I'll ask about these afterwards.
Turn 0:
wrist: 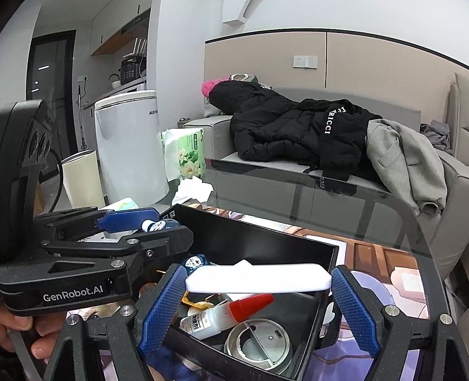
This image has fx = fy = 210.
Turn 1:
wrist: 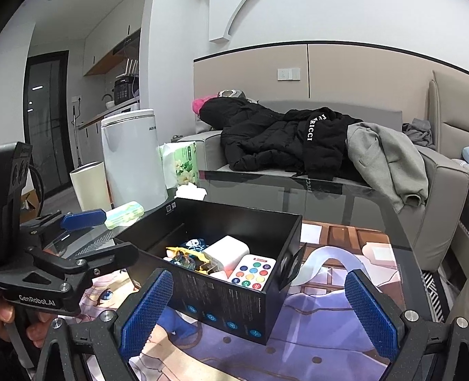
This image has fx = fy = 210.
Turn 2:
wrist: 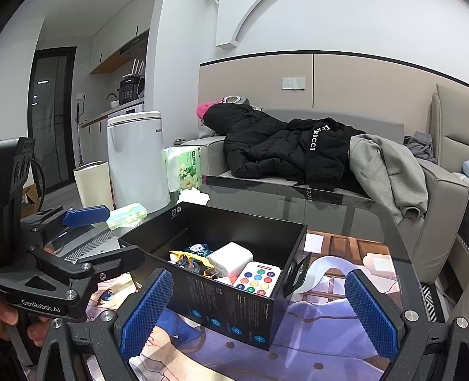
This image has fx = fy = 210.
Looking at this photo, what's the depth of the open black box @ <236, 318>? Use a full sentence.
Along the camera's viewing axis, the open black box @ <236, 318> is 14.3 cm out.
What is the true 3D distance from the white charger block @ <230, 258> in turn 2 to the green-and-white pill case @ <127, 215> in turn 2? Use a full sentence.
The Euclidean distance from the white charger block @ <230, 258> in turn 2 to the green-and-white pill case @ <127, 215> in turn 2 measures 22.8 cm.
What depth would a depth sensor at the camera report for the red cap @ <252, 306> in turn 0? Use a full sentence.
The red cap @ <252, 306> in turn 0 has a depth from the camera of 14.9 cm.
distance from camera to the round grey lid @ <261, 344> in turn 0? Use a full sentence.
Seen from the camera, the round grey lid @ <261, 344> in turn 0 lies at a depth of 13.0 cm.
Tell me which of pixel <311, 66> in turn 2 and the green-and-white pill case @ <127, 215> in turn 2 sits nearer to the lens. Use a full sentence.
Between pixel <311, 66> in turn 2 and the green-and-white pill case @ <127, 215> in turn 2, the one more in the foreground is the green-and-white pill case @ <127, 215> in turn 2.
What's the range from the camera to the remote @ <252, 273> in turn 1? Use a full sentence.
The depth of the remote @ <252, 273> in turn 1 is 20.3 cm.
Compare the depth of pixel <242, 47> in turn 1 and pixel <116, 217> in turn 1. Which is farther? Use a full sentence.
Ranking pixel <242, 47> in turn 1 and pixel <116, 217> in turn 1 by depth, the farther comes out as pixel <242, 47> in turn 1.
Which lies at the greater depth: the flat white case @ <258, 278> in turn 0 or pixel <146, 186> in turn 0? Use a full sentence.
Measured from the camera, the farther of the flat white case @ <258, 278> in turn 0 and pixel <146, 186> in turn 0 is pixel <146, 186> in turn 0.
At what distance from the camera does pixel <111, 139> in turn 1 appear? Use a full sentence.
By my estimate, pixel <111, 139> in turn 1 is 37.9 cm from the camera.
